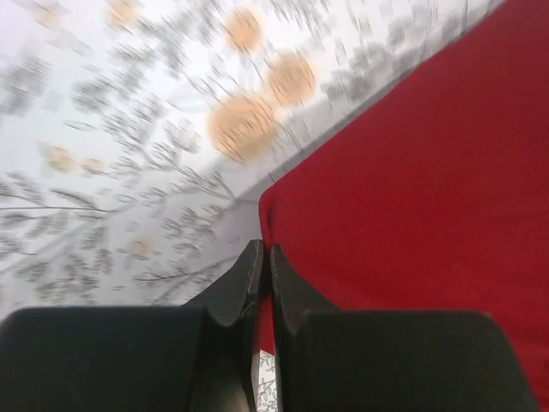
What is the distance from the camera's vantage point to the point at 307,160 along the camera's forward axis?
0.208 m

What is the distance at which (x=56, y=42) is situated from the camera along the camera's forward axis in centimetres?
18.2

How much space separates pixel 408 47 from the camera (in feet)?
0.684

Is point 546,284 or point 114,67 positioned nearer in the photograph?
point 114,67

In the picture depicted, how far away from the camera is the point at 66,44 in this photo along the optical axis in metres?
0.183

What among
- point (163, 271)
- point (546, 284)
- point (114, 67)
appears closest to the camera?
point (114, 67)

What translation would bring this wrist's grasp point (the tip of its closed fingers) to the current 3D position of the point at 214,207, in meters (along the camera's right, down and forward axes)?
(-0.031, -0.019, 0.057)

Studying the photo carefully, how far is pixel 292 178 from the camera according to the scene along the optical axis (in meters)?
0.207

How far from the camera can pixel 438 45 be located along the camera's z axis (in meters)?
0.211

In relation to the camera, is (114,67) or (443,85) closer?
(114,67)

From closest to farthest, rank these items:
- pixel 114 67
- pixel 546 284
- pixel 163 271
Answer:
pixel 114 67
pixel 163 271
pixel 546 284

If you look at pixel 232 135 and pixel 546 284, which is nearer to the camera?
pixel 232 135

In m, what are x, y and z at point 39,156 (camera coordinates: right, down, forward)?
(-0.129, -0.030, 0.189)

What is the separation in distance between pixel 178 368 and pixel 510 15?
0.902ft

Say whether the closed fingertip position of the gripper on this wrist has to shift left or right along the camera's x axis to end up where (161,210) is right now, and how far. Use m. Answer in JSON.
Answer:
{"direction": "left", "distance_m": 0.063}

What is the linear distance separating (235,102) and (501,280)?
213 mm

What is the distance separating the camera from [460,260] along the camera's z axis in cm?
22.4

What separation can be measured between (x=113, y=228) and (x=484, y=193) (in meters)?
0.238

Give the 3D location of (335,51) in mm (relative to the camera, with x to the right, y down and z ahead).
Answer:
(41, -96, 203)

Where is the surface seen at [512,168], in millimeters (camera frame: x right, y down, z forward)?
(162, -27, 220)

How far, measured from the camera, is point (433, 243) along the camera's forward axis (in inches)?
8.69

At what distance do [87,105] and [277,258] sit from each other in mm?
147

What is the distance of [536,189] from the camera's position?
0.222 metres

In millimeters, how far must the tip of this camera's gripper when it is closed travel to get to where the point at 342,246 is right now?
79

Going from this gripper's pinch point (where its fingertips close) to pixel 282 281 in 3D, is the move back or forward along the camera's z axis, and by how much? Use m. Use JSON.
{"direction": "back", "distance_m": 0.052}

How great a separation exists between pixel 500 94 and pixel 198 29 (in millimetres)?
191

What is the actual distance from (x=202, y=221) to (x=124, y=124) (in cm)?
7.2
